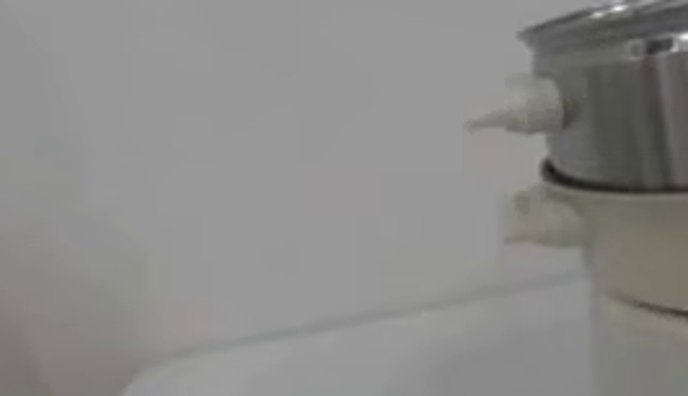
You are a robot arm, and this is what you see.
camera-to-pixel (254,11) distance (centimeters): 74
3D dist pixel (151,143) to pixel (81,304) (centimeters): 18
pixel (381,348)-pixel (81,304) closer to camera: pixel (381,348)
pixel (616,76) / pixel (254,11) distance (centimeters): 43
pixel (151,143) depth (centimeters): 78
